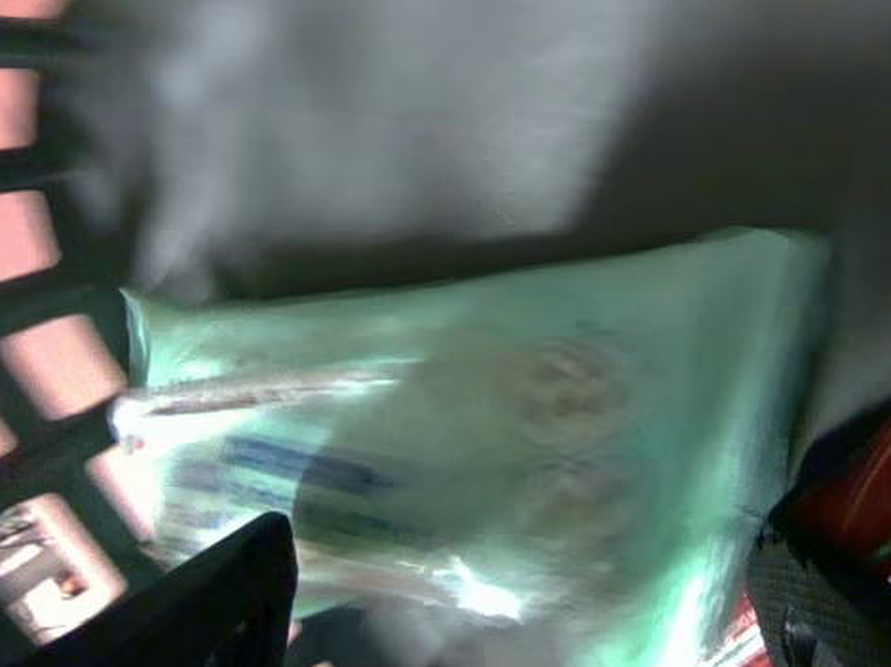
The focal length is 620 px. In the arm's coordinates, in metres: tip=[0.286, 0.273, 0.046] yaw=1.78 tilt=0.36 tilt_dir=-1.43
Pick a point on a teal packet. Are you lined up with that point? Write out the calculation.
Teal packet: at (508, 432)
Where the gripper would land: (535, 504)
Offset right in the image: about -0.006 m
Offset up in the image: about 0.012 m
Image right, in the arm's axes = (cos(yaw), sin(yaw)) = (cos(1.78), sin(1.78)) = (-0.208, 0.978)
Image up, in the arm's axes = (-sin(yaw), cos(yaw)) = (-0.978, -0.208)
Move = offset right * image right + offset up * image up = -0.006 * (-0.208, 0.978) + 0.012 * (-0.978, -0.208) = (-0.010, -0.008) m
Target = tip + move = (0.286, 0.273) + (-0.010, -0.008) = (0.276, 0.265) m
Length of the move = sqrt((-0.010)^2 + (-0.008)^2) = 0.013 m
Lined up (within 0.02 m)? 0.013 < 0.02, so yes
